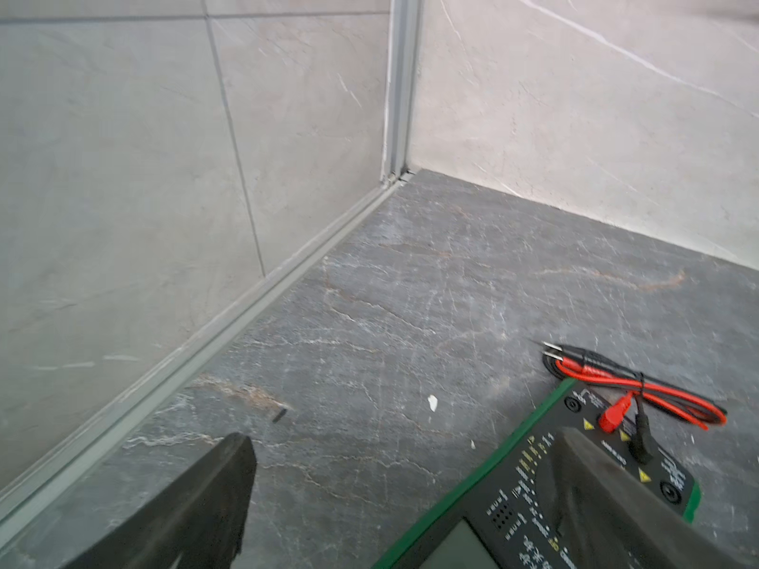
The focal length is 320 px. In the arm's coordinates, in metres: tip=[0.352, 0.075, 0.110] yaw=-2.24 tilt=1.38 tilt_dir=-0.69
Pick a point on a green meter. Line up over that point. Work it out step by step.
Green meter: pixel (504, 492)
Where the gripper would land: (382, 553)
Offset right in the picture ≈ 0.058 m
Offset up in the picture ≈ 0.018 m
Picture right, in the arm's axes = (cos(yaw), sin(yaw)) = (cos(-2.24), sin(-2.24)) = (-0.620, -0.784)
Picture up, in the arm's axes = (-sin(yaw), cos(yaw)) = (0.784, -0.620)
Move = offset right × picture right + offset up × picture up = 0.058 × (-0.620, -0.784) + 0.018 × (0.784, -0.620) = (-0.022, -0.057) m
Target = tip + move = (0.352, 0.075) + (-0.022, -0.057) = (0.330, 0.018) m
Length of the move = √((-0.022)² + (-0.057)²) = 0.061 m
Lined up before the move (within 0.02 m)? 0.061 ≥ 0.02, so no
